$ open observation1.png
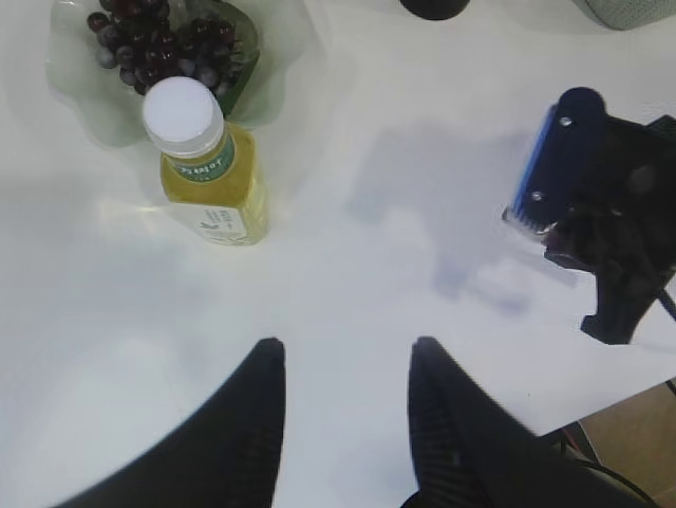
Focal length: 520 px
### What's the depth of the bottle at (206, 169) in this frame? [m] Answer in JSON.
{"result_m": 0.311}

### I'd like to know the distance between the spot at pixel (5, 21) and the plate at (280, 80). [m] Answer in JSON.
{"result_m": 0.288}

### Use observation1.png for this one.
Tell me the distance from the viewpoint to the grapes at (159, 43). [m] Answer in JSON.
{"result_m": 0.450}

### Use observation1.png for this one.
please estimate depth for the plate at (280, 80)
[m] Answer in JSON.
{"result_m": 0.458}

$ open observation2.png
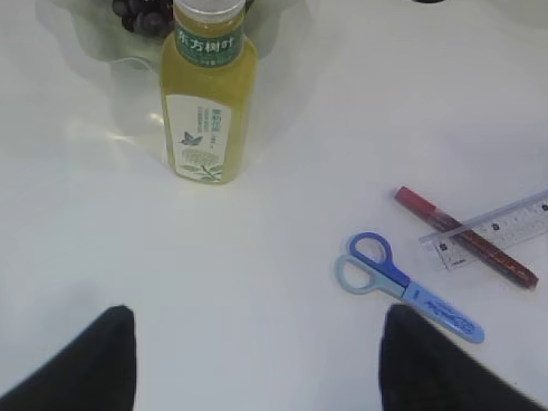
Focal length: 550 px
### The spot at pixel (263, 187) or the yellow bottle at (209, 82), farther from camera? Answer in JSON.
{"result": "spot at pixel (263, 187)"}

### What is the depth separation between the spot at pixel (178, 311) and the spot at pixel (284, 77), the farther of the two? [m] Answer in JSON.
{"result_m": 0.094}

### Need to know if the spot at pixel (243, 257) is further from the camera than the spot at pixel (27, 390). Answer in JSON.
{"result": true}

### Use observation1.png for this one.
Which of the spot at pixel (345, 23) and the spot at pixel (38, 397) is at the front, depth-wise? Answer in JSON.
{"result": "spot at pixel (38, 397)"}

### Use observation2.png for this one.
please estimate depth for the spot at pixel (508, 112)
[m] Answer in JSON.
{"result_m": 0.525}

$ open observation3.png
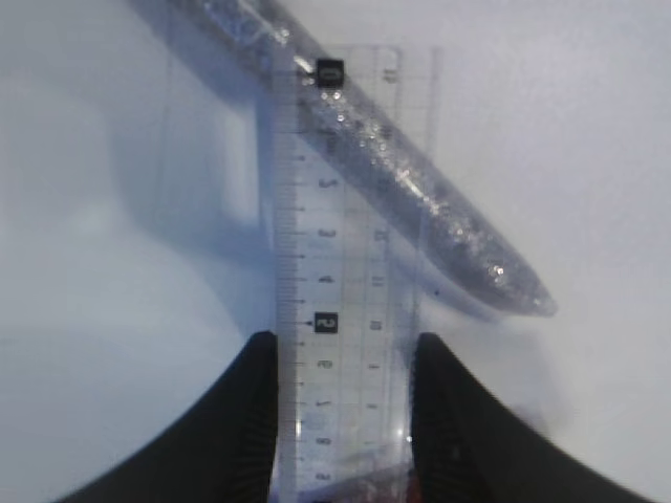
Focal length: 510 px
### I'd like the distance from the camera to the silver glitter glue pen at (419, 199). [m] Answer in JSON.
{"result_m": 0.107}

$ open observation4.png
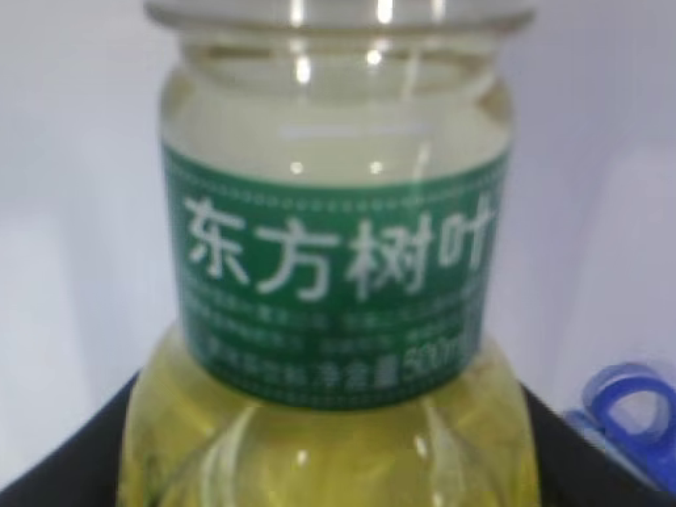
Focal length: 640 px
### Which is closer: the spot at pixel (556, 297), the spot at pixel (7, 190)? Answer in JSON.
{"result": "spot at pixel (7, 190)"}

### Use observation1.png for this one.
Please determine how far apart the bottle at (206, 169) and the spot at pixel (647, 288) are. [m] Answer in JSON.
{"result_m": 0.257}

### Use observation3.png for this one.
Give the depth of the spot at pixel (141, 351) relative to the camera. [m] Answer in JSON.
{"result_m": 0.128}

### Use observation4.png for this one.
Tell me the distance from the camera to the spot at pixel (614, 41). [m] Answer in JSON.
{"result_m": 0.198}

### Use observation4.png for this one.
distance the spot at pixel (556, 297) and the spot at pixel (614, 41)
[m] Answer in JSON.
{"result_m": 0.082}

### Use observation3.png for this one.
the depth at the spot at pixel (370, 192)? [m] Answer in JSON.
{"result_m": 0.107}

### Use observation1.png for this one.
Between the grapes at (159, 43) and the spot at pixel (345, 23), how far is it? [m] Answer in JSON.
{"result_m": 0.186}

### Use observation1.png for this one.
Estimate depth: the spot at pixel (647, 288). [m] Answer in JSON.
{"result_m": 0.285}

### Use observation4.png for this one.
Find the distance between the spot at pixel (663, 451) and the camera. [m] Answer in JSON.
{"result_m": 0.235}

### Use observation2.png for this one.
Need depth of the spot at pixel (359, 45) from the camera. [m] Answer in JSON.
{"result_m": 0.536}

